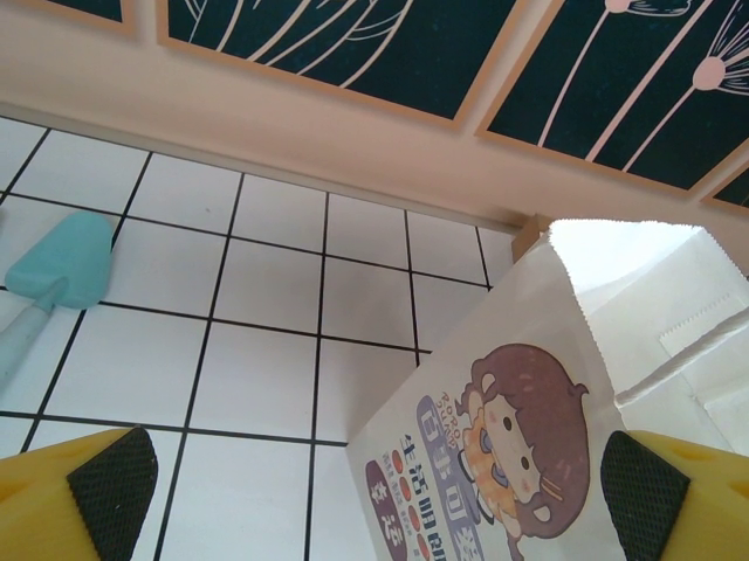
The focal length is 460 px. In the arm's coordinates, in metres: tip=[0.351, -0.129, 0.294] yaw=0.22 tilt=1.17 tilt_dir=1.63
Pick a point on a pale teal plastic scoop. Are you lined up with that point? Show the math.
Pale teal plastic scoop: pixel (59, 263)
Where the gripper would land if it went straight down: below the picture
Offset right in the picture ≈ -0.184 m
Offset up in the picture ≈ 0.222 m
Picture right, in the arm's axes = (cos(yaw), sin(yaw)) = (cos(0.22), sin(0.22)) = (0.976, 0.218)
Picture up, in the arm's axes = (-sin(yaw), cos(yaw)) = (-0.218, 0.976)
Move = offset right · picture right + offset up · picture up = -0.184 · (0.976, 0.218) + 0.222 · (-0.218, 0.976) = (-0.228, 0.177) m
Goal = tip + move = (0.351, -0.129) + (-0.228, 0.177) = (0.123, 0.048) m
Distance to move = √((-0.228)² + 0.177²) = 0.289 m
Lined up (within 0.02 m)? 0.289 ≥ 0.02, so no
